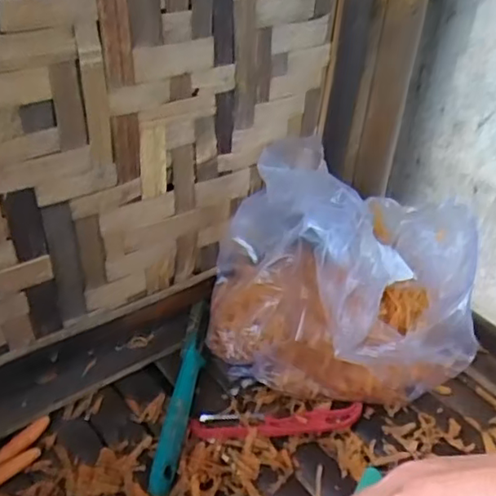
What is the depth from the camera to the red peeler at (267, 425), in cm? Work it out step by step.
Edge pixels: (191, 433), (361, 415)
Real span across the view ≈ 13.1 cm
Span in the image = √((361 − 191)² + (433 − 415)²) = 171 px
Focal length ≈ 600 px
Depth = focal length × real span ÷ span in the image = 600 × 13.1 ÷ 171 = 46.0 cm
